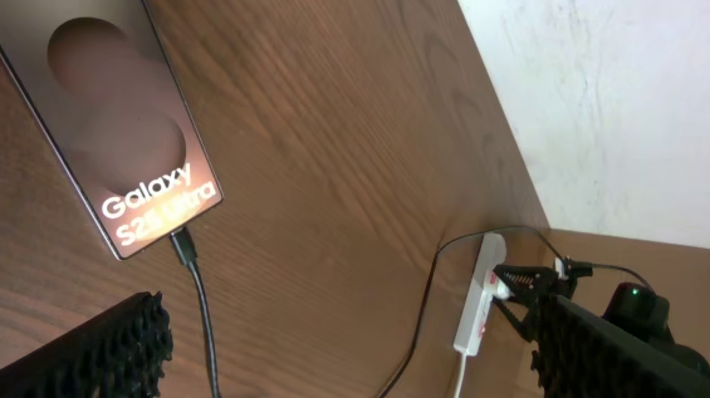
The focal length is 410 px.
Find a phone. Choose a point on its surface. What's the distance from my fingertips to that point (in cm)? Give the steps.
Where the fingertips would meet: at (355, 317), depth ≈ 9.5 cm
Phone: at (60, 9), depth ≈ 20.7 cm
Ahead = object depth − fingertip depth = 20.7 − 9.5 = 11.2 cm
Right of the fingertips ≈ -15.2 cm
Down from the fingertips ≈ -11.8 cm
Distance = √(ahead² + right² + down²) = √(11.2² + (-15.2)² + (-11.8)²) = 22.3 cm
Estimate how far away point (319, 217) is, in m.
0.387
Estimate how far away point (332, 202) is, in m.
0.399
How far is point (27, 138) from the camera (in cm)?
20.8
